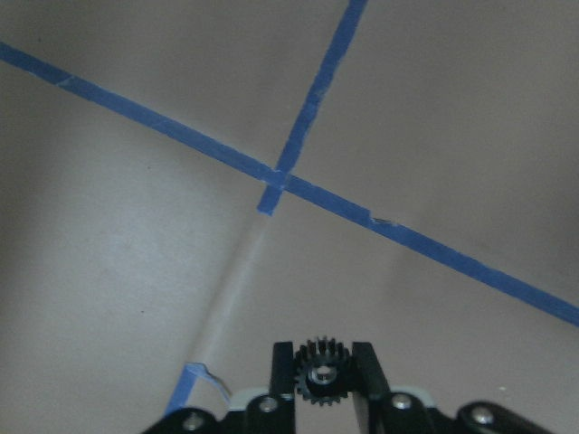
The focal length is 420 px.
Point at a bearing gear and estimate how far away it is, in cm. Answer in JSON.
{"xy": [322, 361], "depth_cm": 14.4}
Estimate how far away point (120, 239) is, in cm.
25.3
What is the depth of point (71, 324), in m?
0.262
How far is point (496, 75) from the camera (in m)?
0.221
